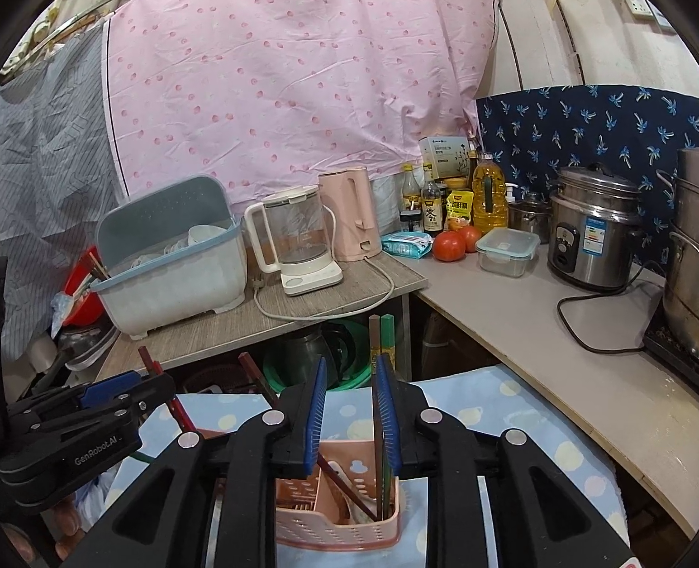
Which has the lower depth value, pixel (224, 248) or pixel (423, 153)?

pixel (224, 248)

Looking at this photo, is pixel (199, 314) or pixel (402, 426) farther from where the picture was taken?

pixel (199, 314)

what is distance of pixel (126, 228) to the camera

0.590 meters

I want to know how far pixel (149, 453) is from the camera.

0.316 meters

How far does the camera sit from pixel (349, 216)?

0.698 meters

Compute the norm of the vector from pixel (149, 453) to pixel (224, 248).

0.433 meters

